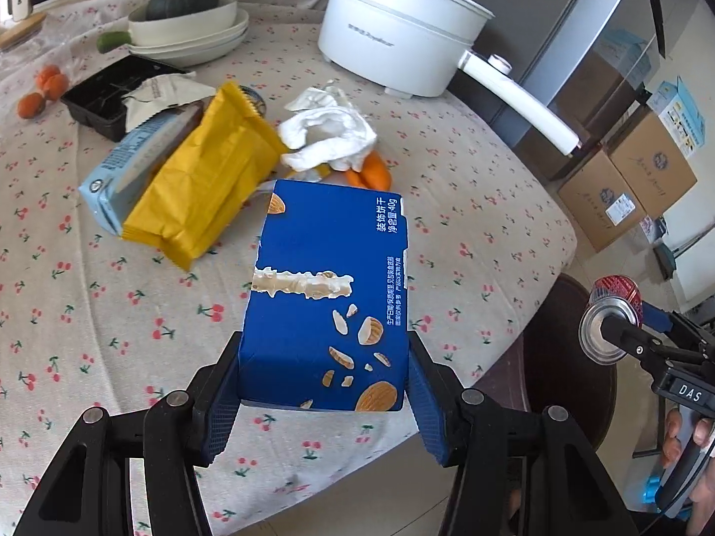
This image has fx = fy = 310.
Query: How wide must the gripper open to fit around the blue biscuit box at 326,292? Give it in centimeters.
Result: 5.6 cm
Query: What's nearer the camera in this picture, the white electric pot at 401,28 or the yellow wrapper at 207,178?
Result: The yellow wrapper
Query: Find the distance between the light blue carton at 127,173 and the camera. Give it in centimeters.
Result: 16.4 cm
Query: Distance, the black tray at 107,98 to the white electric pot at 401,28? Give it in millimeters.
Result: 343 mm
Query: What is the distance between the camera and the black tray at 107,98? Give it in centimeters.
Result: 22.0 cm
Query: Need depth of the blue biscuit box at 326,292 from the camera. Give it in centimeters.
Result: 10.8 cm
